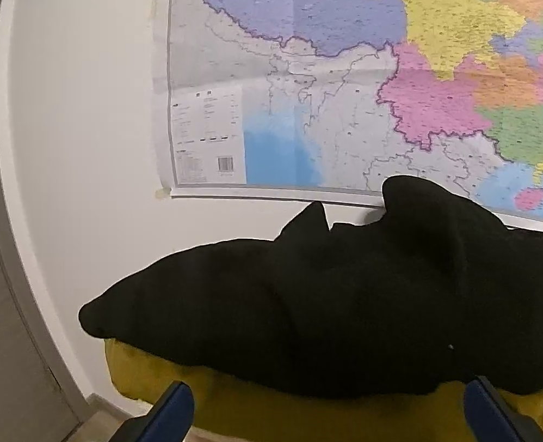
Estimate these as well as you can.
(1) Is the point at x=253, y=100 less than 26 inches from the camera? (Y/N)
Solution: Y
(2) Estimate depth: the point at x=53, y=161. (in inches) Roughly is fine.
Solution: 28 inches
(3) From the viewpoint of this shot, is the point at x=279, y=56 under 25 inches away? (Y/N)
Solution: Y
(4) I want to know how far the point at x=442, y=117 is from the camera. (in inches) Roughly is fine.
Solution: 13 inches
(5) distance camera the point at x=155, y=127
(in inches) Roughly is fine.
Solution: 21 inches
